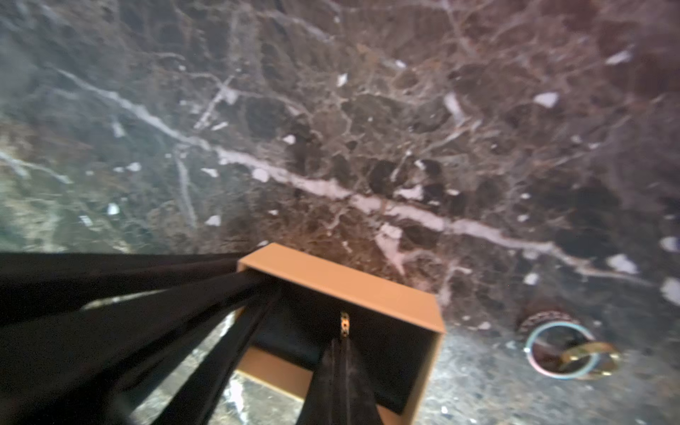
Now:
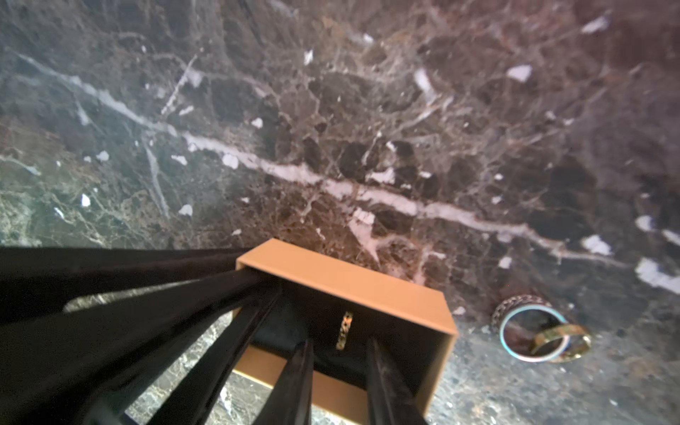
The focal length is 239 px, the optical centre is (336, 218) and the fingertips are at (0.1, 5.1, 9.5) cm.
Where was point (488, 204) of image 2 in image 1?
[514, 222]
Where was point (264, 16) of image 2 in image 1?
[301, 41]
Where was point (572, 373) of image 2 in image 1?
[600, 391]
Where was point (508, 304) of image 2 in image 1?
[534, 320]
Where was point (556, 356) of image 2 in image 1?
[583, 373]
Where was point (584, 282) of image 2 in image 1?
[610, 300]
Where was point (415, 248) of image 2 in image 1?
[441, 262]
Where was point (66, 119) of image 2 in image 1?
[100, 131]
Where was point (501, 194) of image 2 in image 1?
[527, 212]
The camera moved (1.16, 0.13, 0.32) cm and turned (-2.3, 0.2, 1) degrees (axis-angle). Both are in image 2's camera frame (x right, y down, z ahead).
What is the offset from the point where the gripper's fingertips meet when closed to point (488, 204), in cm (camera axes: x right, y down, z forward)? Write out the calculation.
Same point in image 1: (514, 222)
Lens distortion: small
Without the rotation = (514, 222) rotated by (2.3, -0.2, -1) degrees = (513, 209)
Shift in x = 513 - 488 = 25 px
Pixels from centre = 513 - 336 = 177 px
Depth = (focal length · move right - pixels from centre · move ahead) / shift = (239 · 1.16 - 177 · 0.32) / 25 = (277.24 - 56.64) / 25 = 220.6 / 25 = 8.8 cm
Right of the camera = (x - centre x) · depth / focal length = (488 - 336) · 8.8 / 239 = 5.6 cm
Down from the camera = (y - centre y) · depth / focal length = (204 - 218) · 8.8 / 239 = -0.5 cm
Offset = (right, down, depth) - fingertips = (5.6, -0.5, 8.8) - (0.1, 5.1, 9.5) = (5.5, -5.6, -0.7) cm
Would the fingertips close on that exact spot? no
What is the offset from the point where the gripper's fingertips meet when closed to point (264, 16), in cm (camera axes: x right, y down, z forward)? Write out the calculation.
Same point in image 1: (301, 41)
Lens distortion: small
Without the rotation = (301, 41) rotated by (2.3, -0.2, -1) degrees = (296, 26)
Shift in x = 296 - 264 = 32 px
Pixels from centre = 296 - 336 = -40 px
Depth = (focal length · move right - pixels from centre · move ahead) / shift = (239 · 1.16 - (-40) · 0.32) / 32 = (277.24 - (-12.8)) / 32 = 290.04 / 32 = 9.1 cm
Right of the camera ≈ -2.7 cm
Down from the camera ≈ -7.2 cm
Offset = (right, down, depth) - fingertips = (-2.7, -7.2, 9.1) - (0.1, 5.1, 9.5) = (-2.8, -12.3, -0.4) cm
Would the fingertips close on that exact spot? no
